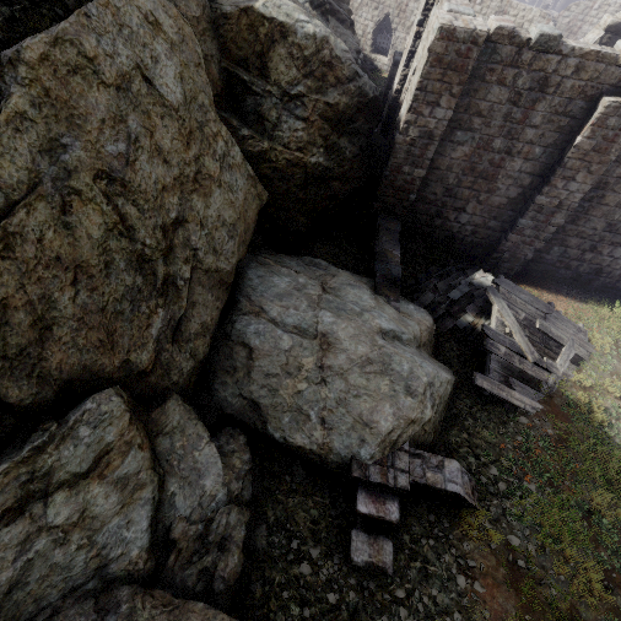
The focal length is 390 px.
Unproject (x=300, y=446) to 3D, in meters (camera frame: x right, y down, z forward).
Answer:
(-0.28, 3.07, 8.95)

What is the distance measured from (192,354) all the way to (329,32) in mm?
10060

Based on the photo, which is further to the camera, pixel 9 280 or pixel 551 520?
pixel 551 520

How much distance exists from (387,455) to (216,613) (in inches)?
176

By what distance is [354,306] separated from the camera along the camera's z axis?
1108 centimetres

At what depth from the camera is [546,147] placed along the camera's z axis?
12.8 meters

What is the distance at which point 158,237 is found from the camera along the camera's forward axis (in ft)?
25.3

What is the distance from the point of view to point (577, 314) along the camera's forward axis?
15.1 meters

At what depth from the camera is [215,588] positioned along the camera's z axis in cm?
667

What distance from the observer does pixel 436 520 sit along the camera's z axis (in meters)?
9.06

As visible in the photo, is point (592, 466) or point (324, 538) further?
point (592, 466)

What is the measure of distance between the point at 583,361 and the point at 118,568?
14364 millimetres

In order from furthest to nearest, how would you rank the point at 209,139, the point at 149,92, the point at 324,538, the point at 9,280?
the point at 209,139
the point at 324,538
the point at 149,92
the point at 9,280

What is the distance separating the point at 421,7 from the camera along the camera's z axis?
14190mm

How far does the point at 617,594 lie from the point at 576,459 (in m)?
2.92

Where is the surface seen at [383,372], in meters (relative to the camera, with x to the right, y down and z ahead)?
(1.68, 1.46, 9.47)

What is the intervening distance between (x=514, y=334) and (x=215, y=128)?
1033cm

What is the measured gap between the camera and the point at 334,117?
1219 centimetres

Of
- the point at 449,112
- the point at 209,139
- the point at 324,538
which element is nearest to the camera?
the point at 324,538

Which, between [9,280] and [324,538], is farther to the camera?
[324,538]

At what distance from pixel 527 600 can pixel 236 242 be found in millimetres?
10071

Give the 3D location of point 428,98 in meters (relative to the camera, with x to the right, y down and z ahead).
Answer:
(3.44, -6.26, 11.81)

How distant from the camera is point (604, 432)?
38.5ft
